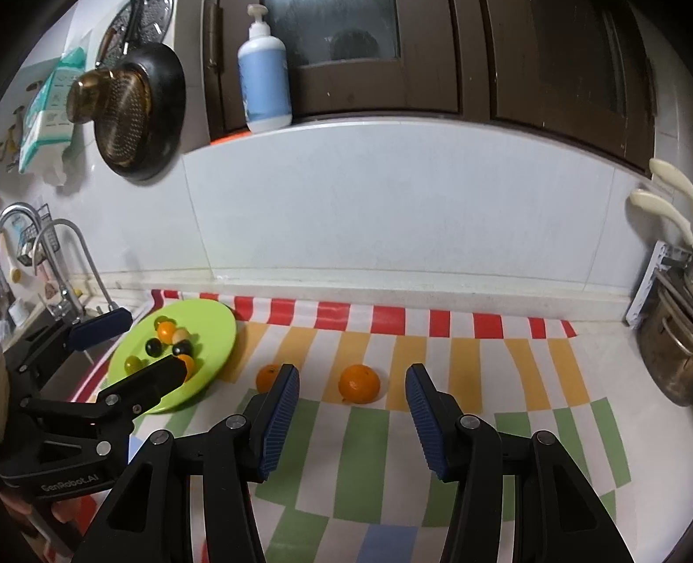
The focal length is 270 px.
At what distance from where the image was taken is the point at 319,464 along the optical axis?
0.640 ft

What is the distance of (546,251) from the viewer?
285 millimetres

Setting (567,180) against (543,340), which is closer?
(567,180)

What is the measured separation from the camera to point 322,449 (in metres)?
0.208

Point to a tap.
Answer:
(52, 263)

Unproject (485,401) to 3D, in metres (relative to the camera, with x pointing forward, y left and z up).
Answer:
(0.232, -0.143, -0.121)

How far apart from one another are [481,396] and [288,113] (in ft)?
1.288

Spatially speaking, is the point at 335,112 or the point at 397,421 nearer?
the point at 397,421

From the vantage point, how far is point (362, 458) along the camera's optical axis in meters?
0.198

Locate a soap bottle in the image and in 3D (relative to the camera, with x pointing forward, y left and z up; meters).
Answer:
[265,74], at (0.240, 0.096, 0.245)

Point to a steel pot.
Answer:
[673,355]

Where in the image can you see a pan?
(138,114)

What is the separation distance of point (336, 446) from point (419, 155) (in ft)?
0.992

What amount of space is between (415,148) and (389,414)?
0.902ft

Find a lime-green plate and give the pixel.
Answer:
(217, 338)

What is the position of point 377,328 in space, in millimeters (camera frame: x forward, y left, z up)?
(340, -40, -59)

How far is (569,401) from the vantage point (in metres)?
0.202

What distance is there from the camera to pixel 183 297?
1.345 feet

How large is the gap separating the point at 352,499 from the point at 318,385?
12.9 centimetres

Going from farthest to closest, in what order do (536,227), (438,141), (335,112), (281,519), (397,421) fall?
(335,112) > (536,227) > (438,141) > (397,421) > (281,519)

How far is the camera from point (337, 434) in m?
0.221

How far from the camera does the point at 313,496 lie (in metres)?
0.169
